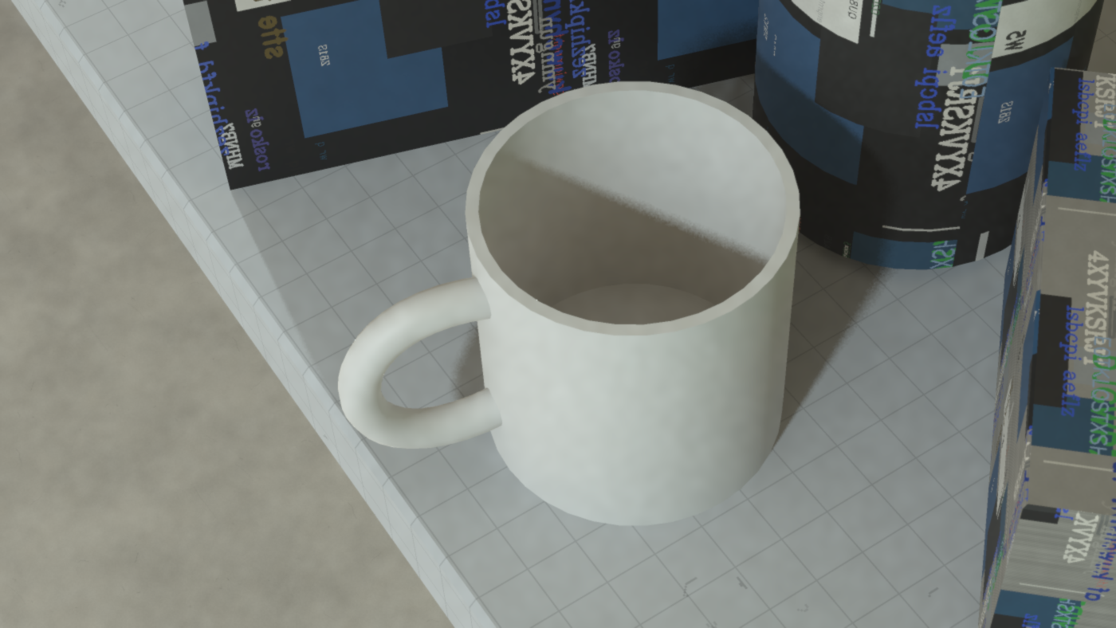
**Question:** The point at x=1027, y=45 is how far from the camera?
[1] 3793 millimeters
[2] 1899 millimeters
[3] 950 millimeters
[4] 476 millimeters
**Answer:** 4

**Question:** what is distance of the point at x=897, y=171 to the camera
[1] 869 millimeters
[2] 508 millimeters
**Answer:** 2

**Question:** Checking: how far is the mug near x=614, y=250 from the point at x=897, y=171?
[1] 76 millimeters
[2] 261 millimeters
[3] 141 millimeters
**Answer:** 1

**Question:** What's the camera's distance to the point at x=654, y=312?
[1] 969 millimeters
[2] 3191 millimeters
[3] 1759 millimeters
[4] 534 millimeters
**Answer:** 4

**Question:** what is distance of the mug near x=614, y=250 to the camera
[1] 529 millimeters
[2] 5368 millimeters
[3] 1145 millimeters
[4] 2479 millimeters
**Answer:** 1

